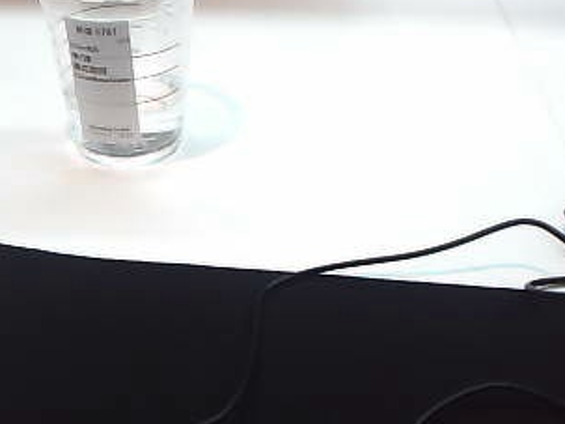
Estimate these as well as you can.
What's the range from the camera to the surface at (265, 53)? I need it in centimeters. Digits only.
56.5

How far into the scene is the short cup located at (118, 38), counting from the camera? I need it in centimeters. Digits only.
38.8

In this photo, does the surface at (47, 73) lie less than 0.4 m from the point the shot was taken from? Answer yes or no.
no

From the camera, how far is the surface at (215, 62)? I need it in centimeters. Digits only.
55.1

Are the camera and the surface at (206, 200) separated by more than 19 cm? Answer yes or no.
yes

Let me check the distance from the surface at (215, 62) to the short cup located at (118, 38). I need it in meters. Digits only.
0.167

